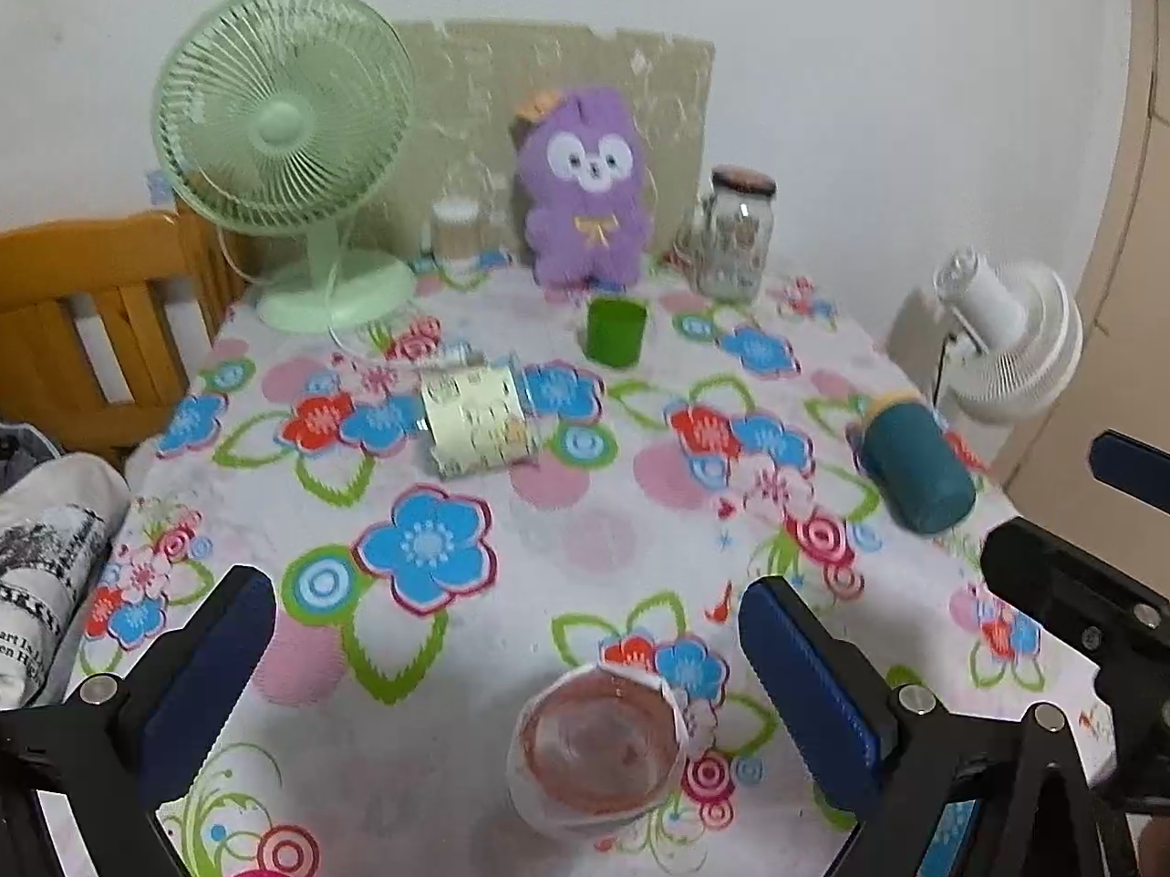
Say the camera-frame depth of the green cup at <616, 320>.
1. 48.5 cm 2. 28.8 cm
1
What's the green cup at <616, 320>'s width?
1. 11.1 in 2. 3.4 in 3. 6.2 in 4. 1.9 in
4
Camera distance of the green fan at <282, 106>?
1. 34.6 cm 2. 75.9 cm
1
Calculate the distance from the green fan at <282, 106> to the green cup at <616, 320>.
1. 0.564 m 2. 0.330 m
2
